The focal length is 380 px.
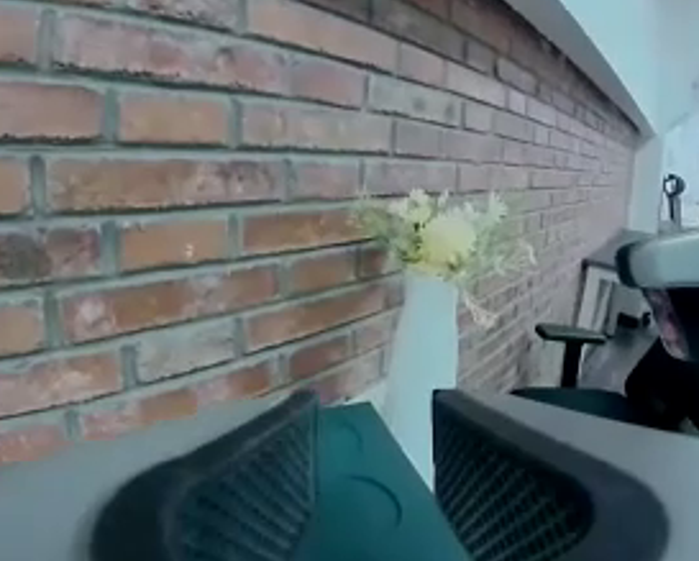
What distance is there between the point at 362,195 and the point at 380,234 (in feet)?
0.292

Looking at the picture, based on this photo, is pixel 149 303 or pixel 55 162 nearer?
pixel 55 162

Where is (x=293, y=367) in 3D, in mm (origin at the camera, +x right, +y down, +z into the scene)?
(-74, 115, 509)

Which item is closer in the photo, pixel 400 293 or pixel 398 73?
pixel 398 73

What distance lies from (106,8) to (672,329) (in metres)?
0.486

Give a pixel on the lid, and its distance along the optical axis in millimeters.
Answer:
[369, 518], 328 millimeters

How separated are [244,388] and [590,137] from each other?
4.897 feet

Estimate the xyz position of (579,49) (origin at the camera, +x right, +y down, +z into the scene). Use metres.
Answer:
(0.584, -0.561, 0.764)

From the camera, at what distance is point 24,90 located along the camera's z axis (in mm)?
229

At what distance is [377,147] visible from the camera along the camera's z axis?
0.510 meters

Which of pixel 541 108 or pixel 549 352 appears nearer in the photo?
pixel 541 108

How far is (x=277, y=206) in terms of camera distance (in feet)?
1.399

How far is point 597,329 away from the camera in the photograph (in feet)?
5.277

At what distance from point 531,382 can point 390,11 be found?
1.321 meters

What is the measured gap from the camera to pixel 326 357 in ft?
1.804

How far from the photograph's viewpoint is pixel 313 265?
0.486m

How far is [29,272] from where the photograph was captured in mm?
275

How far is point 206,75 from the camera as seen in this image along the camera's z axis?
1.067 ft
